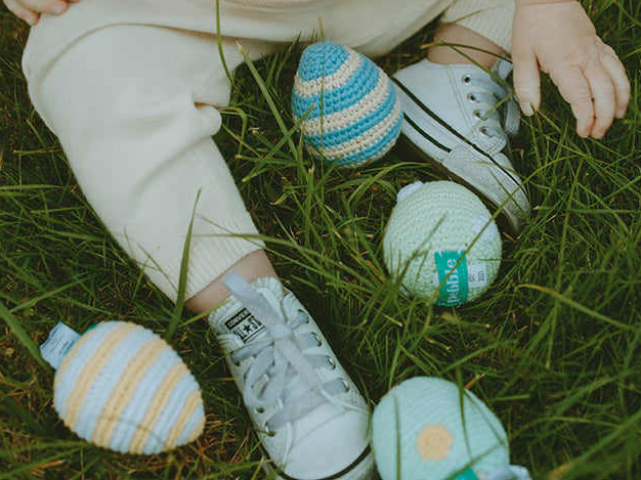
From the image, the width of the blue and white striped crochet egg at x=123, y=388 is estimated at 5.8 centimeters.
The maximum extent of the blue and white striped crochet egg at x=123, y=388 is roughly 8.3 centimeters.
